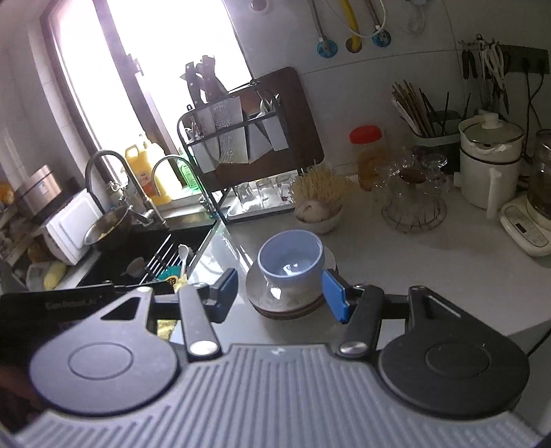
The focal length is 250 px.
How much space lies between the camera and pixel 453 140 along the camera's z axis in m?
0.535

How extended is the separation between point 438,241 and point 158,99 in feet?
3.578

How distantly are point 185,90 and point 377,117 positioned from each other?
2.302ft

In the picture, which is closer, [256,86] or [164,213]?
[256,86]

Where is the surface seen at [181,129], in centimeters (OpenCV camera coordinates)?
(-27.4, -22.9, 64.6)

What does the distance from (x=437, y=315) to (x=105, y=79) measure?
139.5 centimetres

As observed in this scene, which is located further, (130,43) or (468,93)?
(130,43)

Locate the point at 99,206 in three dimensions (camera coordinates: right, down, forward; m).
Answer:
(-0.951, -0.020, 1.091)

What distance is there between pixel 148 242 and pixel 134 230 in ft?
0.327

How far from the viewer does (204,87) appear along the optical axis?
56.7 centimetres

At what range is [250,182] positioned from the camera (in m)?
0.801

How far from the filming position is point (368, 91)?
62.7 cm

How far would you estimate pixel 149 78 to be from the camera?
0.831m

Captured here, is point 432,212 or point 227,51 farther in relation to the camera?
point 227,51

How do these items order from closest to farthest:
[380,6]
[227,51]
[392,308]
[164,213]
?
[392,308] → [380,6] → [227,51] → [164,213]

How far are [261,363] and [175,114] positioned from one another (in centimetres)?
106.4

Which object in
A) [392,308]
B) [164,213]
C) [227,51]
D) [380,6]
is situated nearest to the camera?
[392,308]

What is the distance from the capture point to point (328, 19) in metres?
0.526

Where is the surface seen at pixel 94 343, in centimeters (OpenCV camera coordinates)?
(-4.8, 3.5, 4.6)

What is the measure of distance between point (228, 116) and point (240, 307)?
464 millimetres

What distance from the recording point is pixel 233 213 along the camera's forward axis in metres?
0.825

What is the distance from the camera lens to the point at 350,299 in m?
0.091

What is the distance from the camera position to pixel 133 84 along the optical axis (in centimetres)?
84.7
